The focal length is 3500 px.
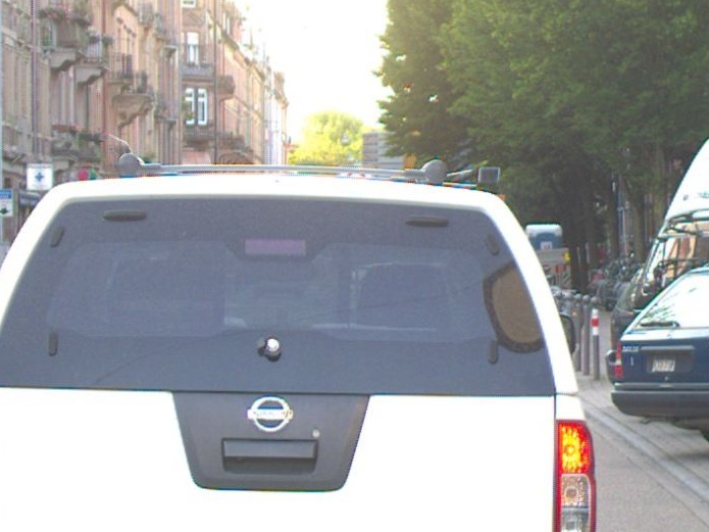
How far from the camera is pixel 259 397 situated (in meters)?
8.82

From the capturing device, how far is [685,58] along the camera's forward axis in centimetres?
6976

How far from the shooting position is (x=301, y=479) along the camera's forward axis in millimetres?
8850

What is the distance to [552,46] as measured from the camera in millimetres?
70521

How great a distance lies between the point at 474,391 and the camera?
8793 mm

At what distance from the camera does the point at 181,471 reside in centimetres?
879

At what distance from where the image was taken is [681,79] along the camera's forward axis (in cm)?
6911

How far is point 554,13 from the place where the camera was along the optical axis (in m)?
70.3
